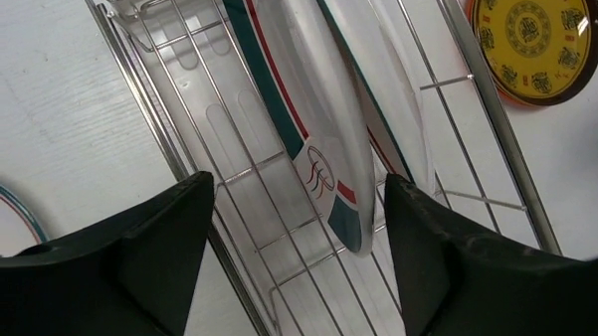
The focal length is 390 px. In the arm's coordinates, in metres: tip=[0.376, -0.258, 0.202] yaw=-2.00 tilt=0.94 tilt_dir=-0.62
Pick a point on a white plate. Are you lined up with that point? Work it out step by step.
White plate: pixel (323, 93)
Spot straight below the gripper: (249, 164)
Gap right in the picture ≈ -0.002 m
Gap up in the picture ≈ 0.028 m
Picture right, in the arm's axes = (cos(yaw), sin(yaw)) = (cos(-2.00), sin(-2.00)) = (-0.416, -0.909)
Picture up, in the arm's axes = (-sin(yaw), cos(yaw)) = (0.909, -0.416)
Move = gap right × picture right + gap up × picture up = -0.002 × (-0.416, -0.909) + 0.028 × (0.909, -0.416) = (0.026, -0.010) m
Goal = tip + move = (0.376, -0.258) + (0.026, -0.010) = (0.402, -0.268) m
Distance to move = √(0.026² + (-0.010)²) = 0.028 m
Lined up (within 0.02 m)? 0.028 ≥ 0.02, so no
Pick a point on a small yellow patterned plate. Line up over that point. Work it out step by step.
Small yellow patterned plate: pixel (533, 10)
Spot straight below the gripper: (249, 164)
Gap right in the picture ≈ 0.275 m
Gap up in the picture ≈ 0.151 m
Picture right, in the arm's axes = (cos(yaw), sin(yaw)) = (cos(-2.00), sin(-2.00)) = (-0.416, -0.909)
Picture up, in the arm's axes = (-sin(yaw), cos(yaw)) = (0.909, -0.416)
Move = gap right × picture right + gap up × picture up = 0.275 × (-0.416, -0.909) + 0.151 × (0.909, -0.416) = (0.023, -0.313) m
Goal = tip + move = (0.376, -0.258) + (0.023, -0.313) = (0.399, -0.571) m
Distance to move = √(0.023² + (-0.313)²) = 0.314 m
Already lined up (within 0.02 m)? 0.314 ≥ 0.02, so no
